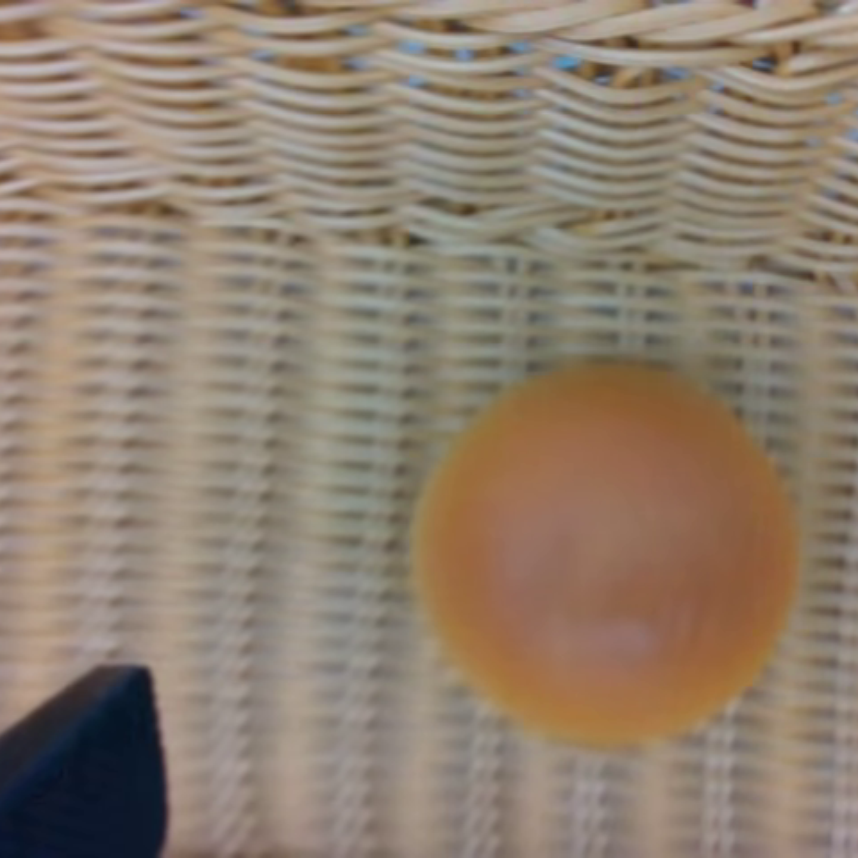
Measure the sideways offset of the red-yellow fruit at (605, 549) from the jaws. Report lengths in mm.

Right by 9 mm

How far must the jaws travel forward to reach the level of the red-yellow fruit at (605, 549) (mm)?

54 mm

